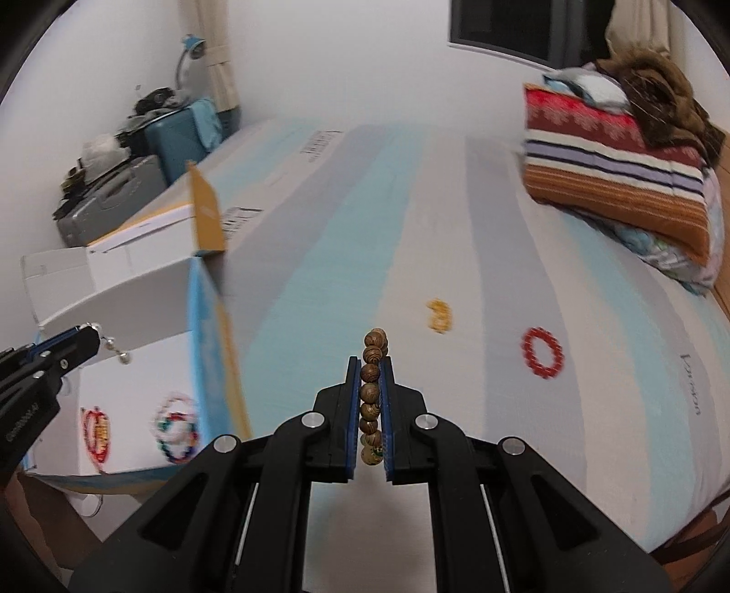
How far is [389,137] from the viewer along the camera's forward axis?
3.066 ft

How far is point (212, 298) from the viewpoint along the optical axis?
307 millimetres

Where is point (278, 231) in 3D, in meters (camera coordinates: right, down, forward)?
(-0.190, -0.133, 0.537)

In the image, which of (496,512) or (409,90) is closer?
(496,512)

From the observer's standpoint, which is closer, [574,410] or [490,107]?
[574,410]

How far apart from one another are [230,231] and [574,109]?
0.996m

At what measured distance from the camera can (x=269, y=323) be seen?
368mm

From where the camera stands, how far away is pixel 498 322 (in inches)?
14.96

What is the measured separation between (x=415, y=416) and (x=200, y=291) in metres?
0.272

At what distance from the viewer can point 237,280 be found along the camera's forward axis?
0.429 m

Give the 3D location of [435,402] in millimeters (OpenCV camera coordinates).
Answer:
(71, 119, 298)

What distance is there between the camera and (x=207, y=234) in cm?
34.6

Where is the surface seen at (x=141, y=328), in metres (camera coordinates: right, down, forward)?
(-0.334, 0.045, 0.302)

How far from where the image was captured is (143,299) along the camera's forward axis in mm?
277

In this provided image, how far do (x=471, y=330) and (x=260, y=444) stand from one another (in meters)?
0.344

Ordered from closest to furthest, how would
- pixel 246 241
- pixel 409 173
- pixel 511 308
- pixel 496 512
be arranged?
pixel 496 512, pixel 511 308, pixel 246 241, pixel 409 173

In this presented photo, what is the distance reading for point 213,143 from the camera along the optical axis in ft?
3.219

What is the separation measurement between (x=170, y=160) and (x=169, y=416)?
1.023m

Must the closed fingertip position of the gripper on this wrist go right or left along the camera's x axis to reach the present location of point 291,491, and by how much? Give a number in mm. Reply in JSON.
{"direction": "left", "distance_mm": 18}

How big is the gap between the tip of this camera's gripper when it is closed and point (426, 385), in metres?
0.205

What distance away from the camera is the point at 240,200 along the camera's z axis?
0.650 meters

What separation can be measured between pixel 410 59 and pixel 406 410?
122.3 cm

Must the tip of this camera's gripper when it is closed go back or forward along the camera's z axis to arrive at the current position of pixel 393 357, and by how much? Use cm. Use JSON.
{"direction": "forward", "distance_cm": 20.9}

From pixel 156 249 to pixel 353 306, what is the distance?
421 millimetres

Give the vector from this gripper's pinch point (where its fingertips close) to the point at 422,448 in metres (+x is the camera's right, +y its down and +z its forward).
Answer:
(0.012, 0.004, -0.062)

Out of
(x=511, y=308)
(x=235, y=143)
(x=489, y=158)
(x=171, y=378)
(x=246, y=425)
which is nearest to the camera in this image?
(x=246, y=425)

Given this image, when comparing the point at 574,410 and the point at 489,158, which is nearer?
the point at 574,410
